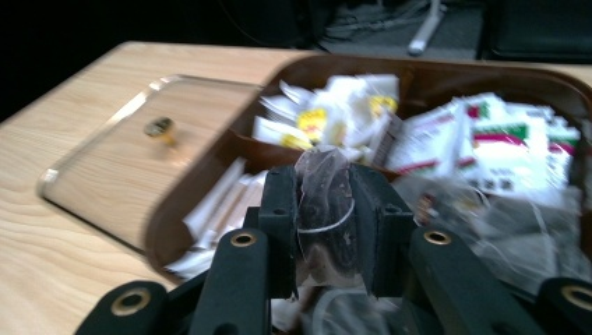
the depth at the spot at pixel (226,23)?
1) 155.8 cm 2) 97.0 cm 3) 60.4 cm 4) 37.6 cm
1
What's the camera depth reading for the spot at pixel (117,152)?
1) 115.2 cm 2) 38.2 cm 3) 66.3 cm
2
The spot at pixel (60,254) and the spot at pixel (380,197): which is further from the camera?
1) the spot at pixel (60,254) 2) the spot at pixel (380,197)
1
